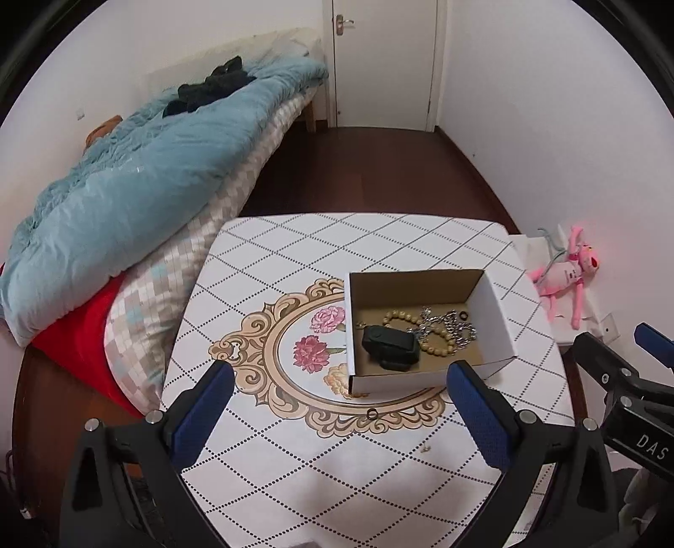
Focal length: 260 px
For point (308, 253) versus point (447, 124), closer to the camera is point (308, 253).
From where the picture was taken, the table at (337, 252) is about three hundred ninety-nine millimetres away.
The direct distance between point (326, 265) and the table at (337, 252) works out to thirty-one millimetres.
